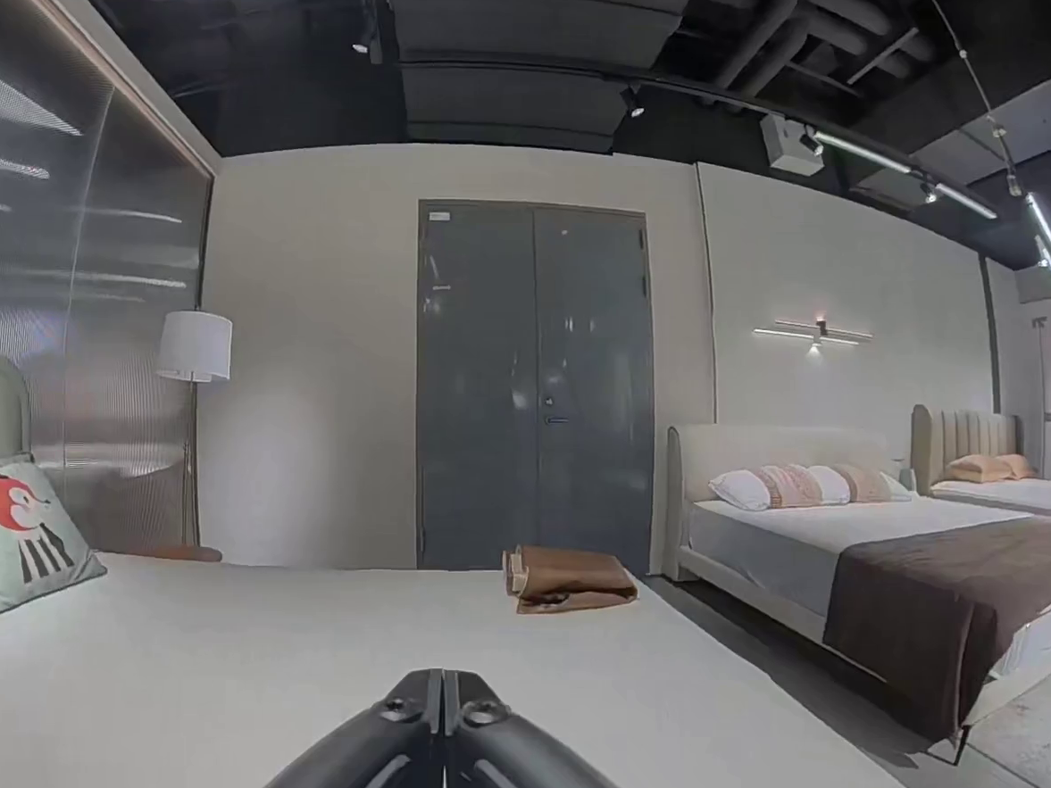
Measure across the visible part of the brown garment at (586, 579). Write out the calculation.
Physical size ≈ 29.2 cm
Endpoints: (504, 579), (632, 579)
Apparent size = 632 - 504 = 128 px
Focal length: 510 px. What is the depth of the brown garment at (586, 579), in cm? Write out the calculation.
Distance from the camera = focal length * physical size / apparent size = 510 * 29.2 / 128 = 116.3 cm
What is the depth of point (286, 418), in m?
2.912
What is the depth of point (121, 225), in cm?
197.3
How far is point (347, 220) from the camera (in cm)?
289.9
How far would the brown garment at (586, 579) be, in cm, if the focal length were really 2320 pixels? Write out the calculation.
Distance from the camera = focal length * physical size / apparent size = 2320 * 29.2 / 128 = 529.2 cm
